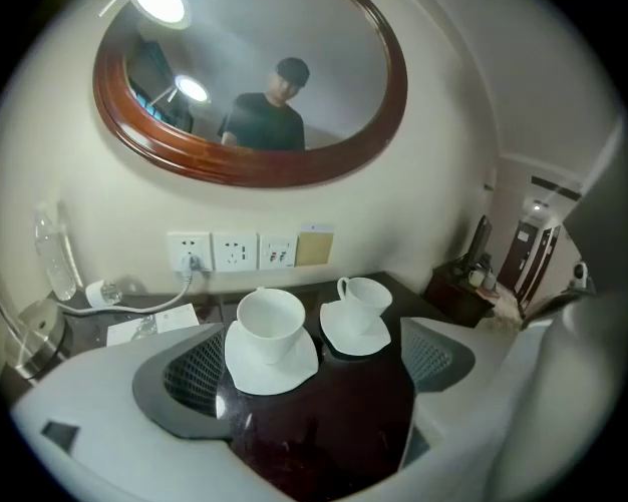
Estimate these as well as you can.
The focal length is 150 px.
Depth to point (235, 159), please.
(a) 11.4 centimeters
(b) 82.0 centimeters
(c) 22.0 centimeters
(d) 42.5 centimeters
(c) 22.0 centimeters
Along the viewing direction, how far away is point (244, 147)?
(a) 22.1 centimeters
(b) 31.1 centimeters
(a) 22.1 centimeters
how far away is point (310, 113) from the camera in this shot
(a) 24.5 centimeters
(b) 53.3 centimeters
(a) 24.5 centimeters
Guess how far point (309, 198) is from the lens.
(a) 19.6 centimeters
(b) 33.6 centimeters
(b) 33.6 centimeters
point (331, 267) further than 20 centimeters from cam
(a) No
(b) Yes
(b) Yes
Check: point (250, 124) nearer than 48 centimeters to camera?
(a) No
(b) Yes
(b) Yes
